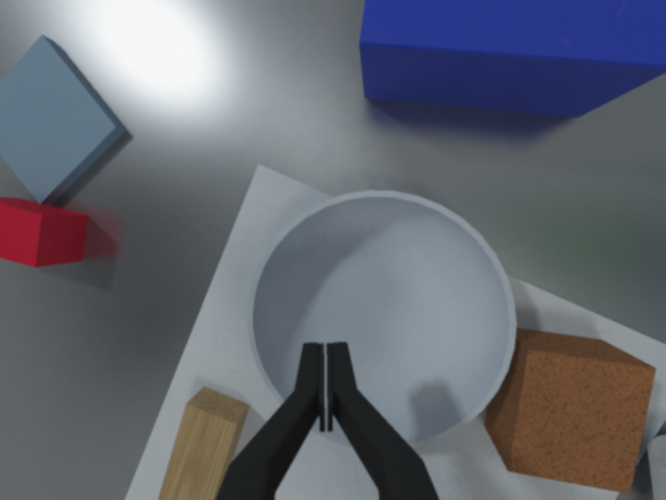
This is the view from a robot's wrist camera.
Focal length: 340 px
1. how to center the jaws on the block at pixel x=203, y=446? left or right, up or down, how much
left by 73 millimeters, down by 99 millimeters
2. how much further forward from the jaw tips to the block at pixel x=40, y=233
83 millimeters
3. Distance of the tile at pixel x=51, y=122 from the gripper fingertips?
224 millimeters
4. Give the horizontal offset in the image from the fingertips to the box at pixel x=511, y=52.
right by 71 millimeters
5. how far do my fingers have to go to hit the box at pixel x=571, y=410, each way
right by 112 millimeters, down by 40 millimeters, forward by 0 millimeters
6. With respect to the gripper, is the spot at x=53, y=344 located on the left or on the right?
left
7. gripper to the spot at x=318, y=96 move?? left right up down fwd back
left by 2 millimeters, up by 77 millimeters, forward by 123 millimeters
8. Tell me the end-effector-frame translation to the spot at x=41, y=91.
left by 173 millimeters, up by 78 millimeters, forward by 144 millimeters
